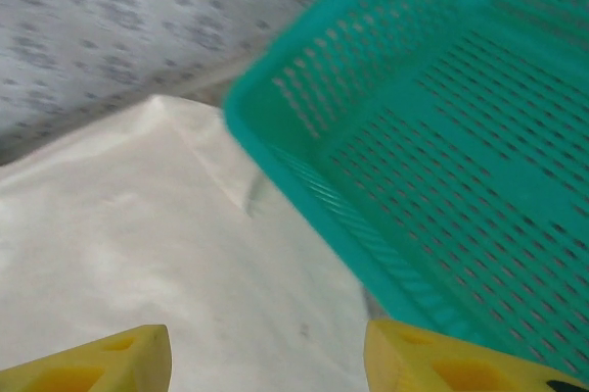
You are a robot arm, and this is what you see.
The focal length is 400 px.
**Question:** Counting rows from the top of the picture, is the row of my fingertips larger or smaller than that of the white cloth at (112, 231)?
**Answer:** larger

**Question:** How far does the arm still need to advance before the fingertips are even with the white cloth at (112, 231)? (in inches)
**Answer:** 11.6 inches

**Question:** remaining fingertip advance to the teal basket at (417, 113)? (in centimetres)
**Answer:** 26.0 centimetres

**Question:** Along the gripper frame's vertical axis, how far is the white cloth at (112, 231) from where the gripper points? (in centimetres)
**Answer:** down: 14.7 centimetres

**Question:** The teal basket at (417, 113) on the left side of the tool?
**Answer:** no

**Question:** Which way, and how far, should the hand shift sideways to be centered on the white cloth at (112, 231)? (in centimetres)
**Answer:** left: 15.9 centimetres

